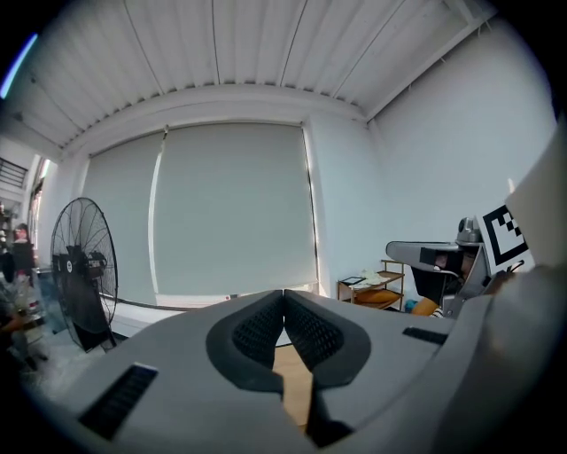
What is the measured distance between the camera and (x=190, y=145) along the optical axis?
132.2 cm

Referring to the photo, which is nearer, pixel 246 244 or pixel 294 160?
pixel 246 244

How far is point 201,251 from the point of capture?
126.1 cm

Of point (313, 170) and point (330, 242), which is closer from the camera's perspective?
point (330, 242)

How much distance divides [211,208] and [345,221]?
1454mm

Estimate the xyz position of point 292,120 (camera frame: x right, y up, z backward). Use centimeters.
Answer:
(11.6, 144.5, -160.2)

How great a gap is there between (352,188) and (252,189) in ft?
3.803

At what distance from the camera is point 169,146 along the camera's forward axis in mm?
1254

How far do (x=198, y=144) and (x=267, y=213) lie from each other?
1.227 meters

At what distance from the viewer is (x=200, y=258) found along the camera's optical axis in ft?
4.105

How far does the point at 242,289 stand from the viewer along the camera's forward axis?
1316 mm

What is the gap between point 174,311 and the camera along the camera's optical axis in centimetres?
116.9

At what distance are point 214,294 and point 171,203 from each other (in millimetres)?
1113

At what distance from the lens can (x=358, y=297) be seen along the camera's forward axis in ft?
3.966

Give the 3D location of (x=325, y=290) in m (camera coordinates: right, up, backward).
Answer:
(0.456, -0.746, -1.364)

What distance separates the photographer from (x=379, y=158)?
1.681 m
